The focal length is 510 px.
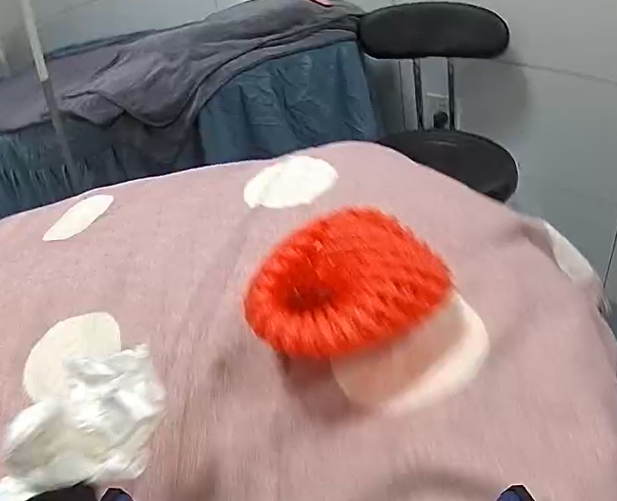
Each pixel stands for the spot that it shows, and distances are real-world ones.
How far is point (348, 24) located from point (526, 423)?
1034 mm

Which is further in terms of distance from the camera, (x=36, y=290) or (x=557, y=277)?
(x=36, y=290)

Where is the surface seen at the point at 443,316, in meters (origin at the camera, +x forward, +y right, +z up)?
(0.223, 0.061, -0.028)

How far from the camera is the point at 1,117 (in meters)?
1.227

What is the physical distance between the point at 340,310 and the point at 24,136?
110.6 centimetres

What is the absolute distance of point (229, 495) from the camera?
8.22 inches

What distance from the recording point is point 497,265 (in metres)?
0.252

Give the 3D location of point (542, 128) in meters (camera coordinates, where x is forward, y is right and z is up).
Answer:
(1.099, 0.537, 0.308)

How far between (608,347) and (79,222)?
0.406 m

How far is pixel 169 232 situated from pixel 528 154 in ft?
3.427

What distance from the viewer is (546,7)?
36.76 inches

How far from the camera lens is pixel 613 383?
211 mm

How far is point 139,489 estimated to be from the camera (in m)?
0.224

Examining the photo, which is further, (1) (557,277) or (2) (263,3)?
(2) (263,3)

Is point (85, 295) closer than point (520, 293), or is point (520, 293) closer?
point (520, 293)

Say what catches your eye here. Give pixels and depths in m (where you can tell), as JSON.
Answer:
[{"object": "tissue", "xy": [90, 417], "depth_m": 0.171}, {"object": "black stool", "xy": [431, 29], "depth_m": 1.016}, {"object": "orange net", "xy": [348, 288]}]

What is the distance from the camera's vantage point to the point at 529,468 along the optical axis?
162 millimetres

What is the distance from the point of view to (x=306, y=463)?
7.88 inches
